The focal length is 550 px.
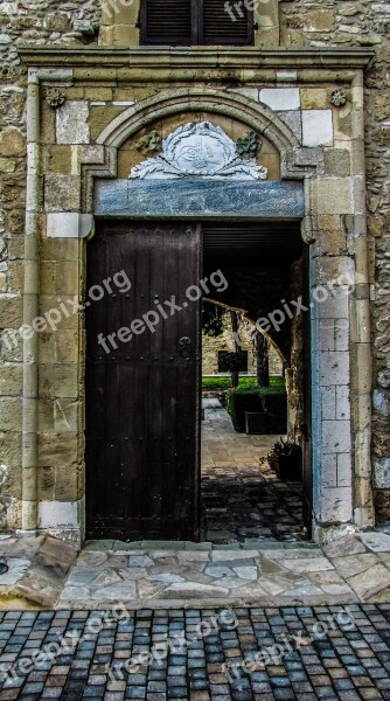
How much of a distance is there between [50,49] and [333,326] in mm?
3025

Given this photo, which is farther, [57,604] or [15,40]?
[15,40]

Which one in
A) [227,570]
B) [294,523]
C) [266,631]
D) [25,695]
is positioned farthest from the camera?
[294,523]

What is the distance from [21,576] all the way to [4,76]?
12.2 ft

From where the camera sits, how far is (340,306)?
424cm

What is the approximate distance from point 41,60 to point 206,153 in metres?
1.44

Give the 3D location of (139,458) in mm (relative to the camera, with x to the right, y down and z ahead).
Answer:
(-442, 861, 4348)

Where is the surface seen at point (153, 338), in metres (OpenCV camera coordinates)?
(-0.33, -0.10, 4.36)

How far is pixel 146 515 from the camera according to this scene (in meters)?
4.33

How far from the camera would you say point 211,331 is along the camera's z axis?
16.0m

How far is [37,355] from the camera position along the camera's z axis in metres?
4.18

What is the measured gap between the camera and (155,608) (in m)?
3.22

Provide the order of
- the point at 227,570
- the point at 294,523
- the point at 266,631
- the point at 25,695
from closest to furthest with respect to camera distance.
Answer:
the point at 25,695
the point at 266,631
the point at 227,570
the point at 294,523

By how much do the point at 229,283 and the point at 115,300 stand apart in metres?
4.01

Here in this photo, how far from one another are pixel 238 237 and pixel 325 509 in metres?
2.73

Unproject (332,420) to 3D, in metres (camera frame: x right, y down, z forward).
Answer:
(1.06, 0.54, 4.20)

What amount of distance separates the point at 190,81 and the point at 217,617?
384 cm

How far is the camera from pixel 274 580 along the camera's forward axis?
3592mm

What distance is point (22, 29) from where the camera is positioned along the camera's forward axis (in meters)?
4.33

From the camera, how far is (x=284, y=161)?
14.0ft

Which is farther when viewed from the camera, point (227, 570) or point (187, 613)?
point (227, 570)

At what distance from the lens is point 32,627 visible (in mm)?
3020

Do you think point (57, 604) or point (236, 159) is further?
point (236, 159)
